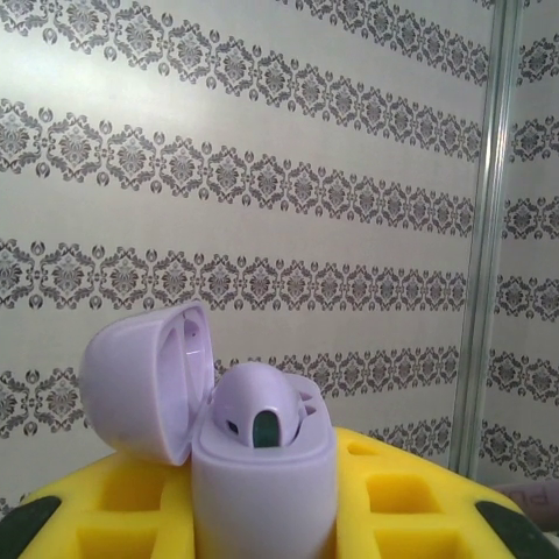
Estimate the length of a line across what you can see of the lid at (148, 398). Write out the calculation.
Real span ≈ 2.1 cm
Endpoints: (139, 315), (156, 458)
Span in the image = sqrt((156 - 139)^2 + (458 - 315)^2) = 144 px
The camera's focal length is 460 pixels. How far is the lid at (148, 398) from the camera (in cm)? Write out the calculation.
Depth = focal length * real span / span in the image = 460 * 2.1 / 144 = 6.7 cm
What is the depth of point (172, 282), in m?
0.55
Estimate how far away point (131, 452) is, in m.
0.07
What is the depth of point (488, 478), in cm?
82.4
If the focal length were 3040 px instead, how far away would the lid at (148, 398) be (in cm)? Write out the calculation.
Depth = focal length * real span / span in the image = 3040 * 2.1 / 144 = 44.3 cm
